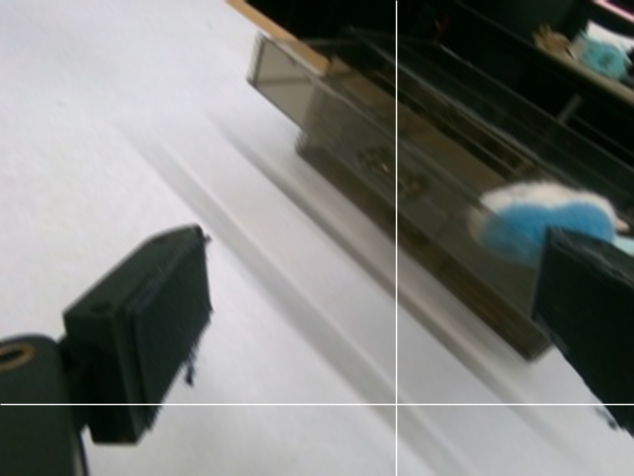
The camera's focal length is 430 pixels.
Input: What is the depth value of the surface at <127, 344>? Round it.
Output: 7 cm, roughly.
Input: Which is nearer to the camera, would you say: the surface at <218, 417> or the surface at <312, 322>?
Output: Looks like the surface at <218, 417>.
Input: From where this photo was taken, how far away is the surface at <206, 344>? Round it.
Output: 20 cm or so.
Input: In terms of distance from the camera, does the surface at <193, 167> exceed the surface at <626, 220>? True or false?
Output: true
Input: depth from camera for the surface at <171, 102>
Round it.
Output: Its depth is about 34 cm.
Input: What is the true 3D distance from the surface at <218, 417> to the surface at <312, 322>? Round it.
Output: Around 7 cm, point to point.
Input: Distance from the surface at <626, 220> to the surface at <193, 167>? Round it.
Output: My estimate is 26 cm.
